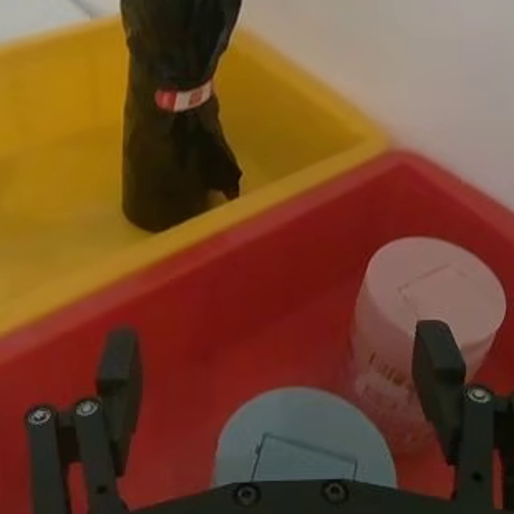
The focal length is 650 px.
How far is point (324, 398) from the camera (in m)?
0.186
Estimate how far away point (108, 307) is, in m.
0.222
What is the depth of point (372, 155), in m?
0.301
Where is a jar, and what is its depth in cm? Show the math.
Position in the image: (302, 443)
Opposite edges: (221, 435), (382, 437)
Size in pixels = √((382 − 221)² + (437 − 435)²) = 161 px
Actual size ≈ 4.4 cm
Depth = focal length × actual size ÷ size in pixels = 650 × 4.4 ÷ 161 = 17.8 cm
